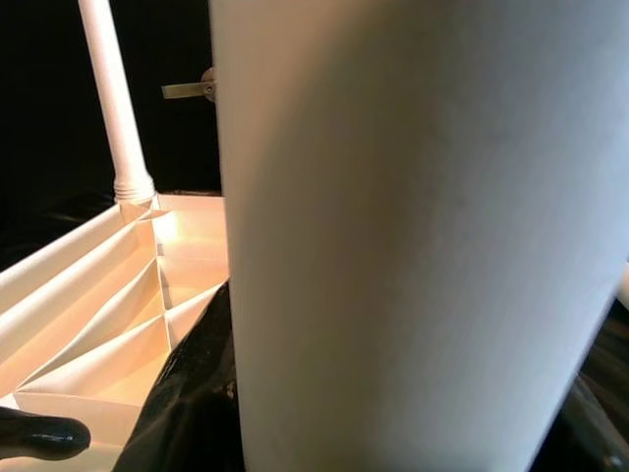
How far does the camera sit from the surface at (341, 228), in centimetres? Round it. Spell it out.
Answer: five centimetres
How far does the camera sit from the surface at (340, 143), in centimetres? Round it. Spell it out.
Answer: five centimetres
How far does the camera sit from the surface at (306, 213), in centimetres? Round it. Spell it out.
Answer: five centimetres
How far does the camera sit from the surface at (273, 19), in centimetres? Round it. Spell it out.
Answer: four centimetres
